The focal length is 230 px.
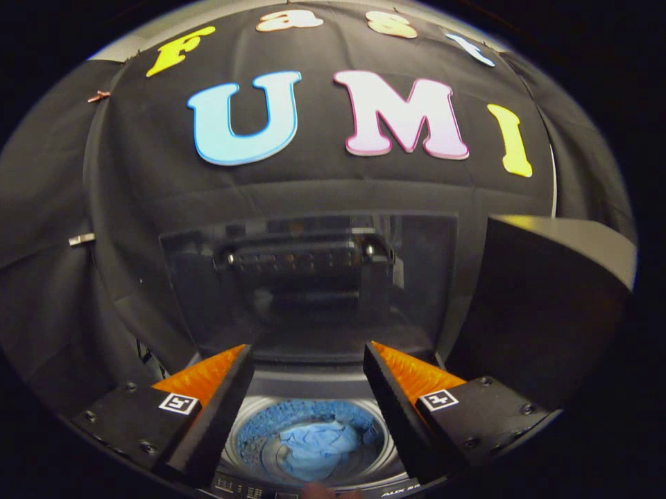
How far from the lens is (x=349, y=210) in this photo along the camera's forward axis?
1.767 ft

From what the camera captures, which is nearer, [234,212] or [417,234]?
[417,234]

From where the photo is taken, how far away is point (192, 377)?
0.08 meters

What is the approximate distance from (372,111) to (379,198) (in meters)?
0.27

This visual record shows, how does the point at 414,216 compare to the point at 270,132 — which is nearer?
the point at 414,216

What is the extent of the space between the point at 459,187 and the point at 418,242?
441 millimetres

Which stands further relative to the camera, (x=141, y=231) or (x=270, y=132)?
(x=141, y=231)

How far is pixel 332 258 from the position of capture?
0.23 meters

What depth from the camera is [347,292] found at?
0.811ft

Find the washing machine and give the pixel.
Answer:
[309,475]

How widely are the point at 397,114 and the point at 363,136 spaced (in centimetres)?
13.1

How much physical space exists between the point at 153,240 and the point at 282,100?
59.1 cm

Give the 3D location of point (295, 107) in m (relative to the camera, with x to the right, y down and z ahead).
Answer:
(-0.080, -0.411, 0.456)

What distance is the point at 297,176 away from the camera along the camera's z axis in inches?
19.97

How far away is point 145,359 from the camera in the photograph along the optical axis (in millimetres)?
640

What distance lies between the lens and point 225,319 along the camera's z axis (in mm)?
254

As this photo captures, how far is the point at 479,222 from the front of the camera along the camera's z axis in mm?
564

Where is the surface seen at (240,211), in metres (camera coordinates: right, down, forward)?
(-0.227, -0.112, 0.523)
